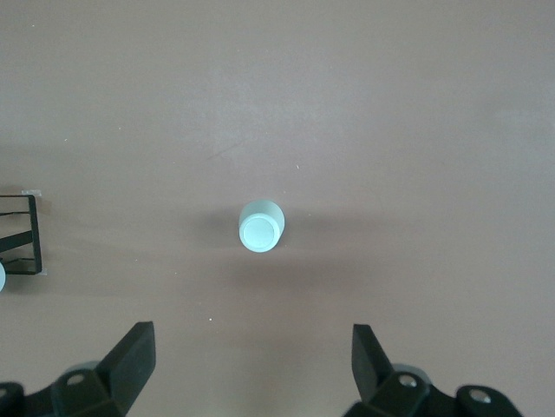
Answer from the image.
**What distance is there between the point at (77, 40) and the rack @ (22, 234), in m?**
0.307 m

**The point at (270, 301) from the point at (219, 199), distance, in m?**
0.191 m

**From this vantage point, how far off is the rack @ (22, 234), in m?**
0.511 m

**Quick one: depth of the point at (77, 40), in m?**
0.504 m

